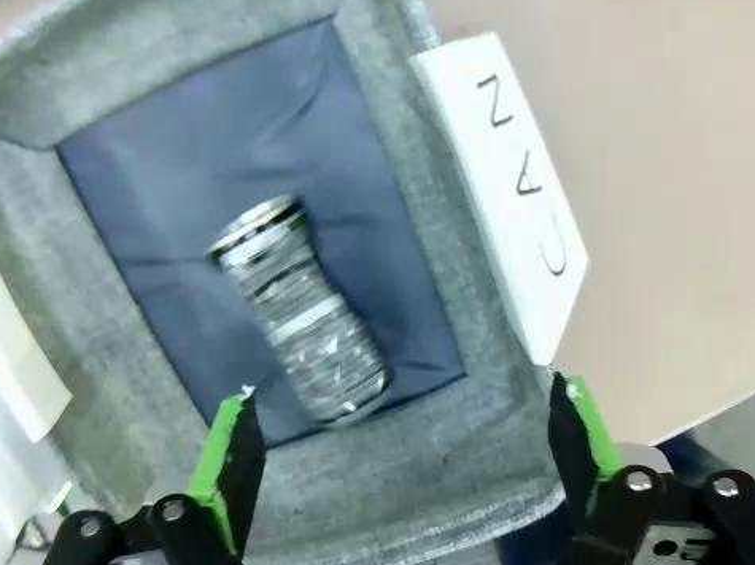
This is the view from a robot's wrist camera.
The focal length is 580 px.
Question: Please work out how wide the dark can is.
Answer: roughly 4.2 centimeters

Question: Say the depth of the basket.
Answer: roughly 18.8 centimeters

Question: Estimate the true distance between the dark can at (304,316) and the basket at (398,8).
Answer: roughly 14.7 centimeters

Question: What depth does the camera see the dark can at?
Answer: roughly 27.1 centimeters

